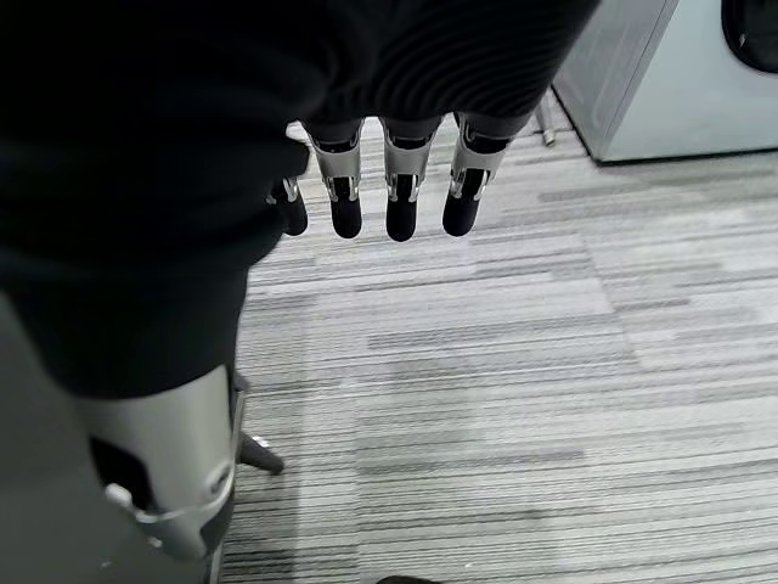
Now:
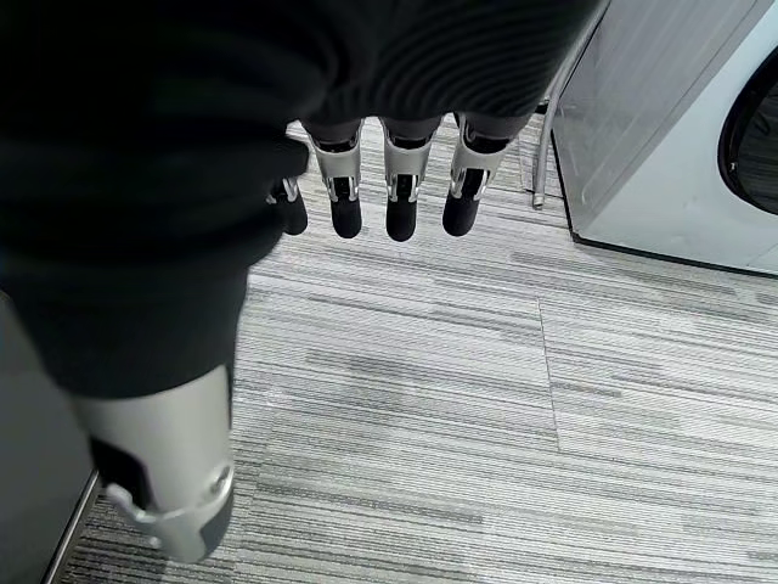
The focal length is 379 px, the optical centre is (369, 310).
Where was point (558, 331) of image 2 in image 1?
[607, 257]
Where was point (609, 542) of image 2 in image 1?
[718, 444]
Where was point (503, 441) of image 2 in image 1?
[583, 375]
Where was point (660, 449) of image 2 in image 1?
[744, 343]
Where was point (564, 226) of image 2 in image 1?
[583, 155]
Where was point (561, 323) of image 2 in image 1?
[607, 248]
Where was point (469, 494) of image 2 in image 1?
[564, 433]
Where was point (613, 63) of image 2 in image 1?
out of view
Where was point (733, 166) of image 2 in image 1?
[742, 40]
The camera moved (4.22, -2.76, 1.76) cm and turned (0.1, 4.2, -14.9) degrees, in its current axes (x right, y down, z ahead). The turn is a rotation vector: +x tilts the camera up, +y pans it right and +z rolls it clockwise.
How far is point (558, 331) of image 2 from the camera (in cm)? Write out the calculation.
Same point in image 1: (607, 257)
Lens distortion: small
Without the rotation = (607, 257) rotated by (-0.1, -4.2, 14.9) degrees = (575, 317)
Parallax in x = 575 - 558 = 17 px
Pixels from centre = 575 - 369 = 206 px
Depth = (focal length · move right - pixels from centre · move ahead) / parallax = (379 · 4.22 - 206 · 1.76) / 17 = (1599.38 - 362.56) / 17 = 1236.82 / 17 = 72.8 cm
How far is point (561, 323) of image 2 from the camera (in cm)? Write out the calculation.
Same point in image 1: (607, 248)
Lens distortion: small
Without the rotation = (607, 248) rotated by (-0.1, -4.2, 14.9) degrees = (577, 308)
Parallax in x = 577 - 561 = 16 px
Pixels from centre = 577 - 369 = 208 px
Depth = (focal length · move right - pixels from centre · move ahead) / parallax = (379 · 4.22 - 208 · 1.76) / 16 = (1599.38 - 366.08) / 16 = 1233.3 / 16 = 77.1 cm
